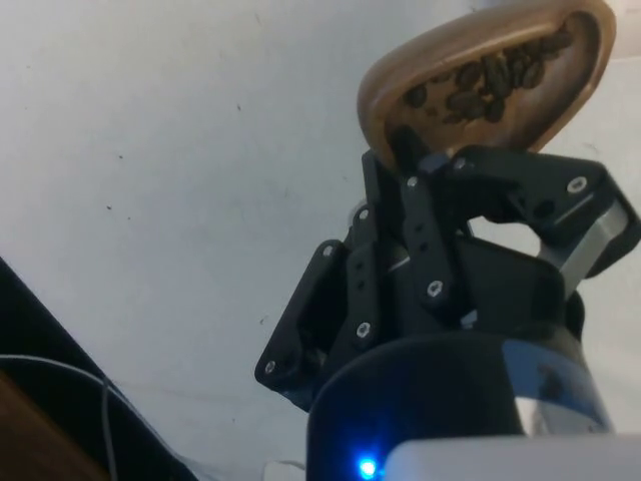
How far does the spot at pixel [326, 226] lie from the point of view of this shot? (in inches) The depth is 20.6 inches.
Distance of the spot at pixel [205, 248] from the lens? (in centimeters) It's about 56.1 centimeters away.
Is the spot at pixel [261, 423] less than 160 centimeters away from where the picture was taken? Yep.
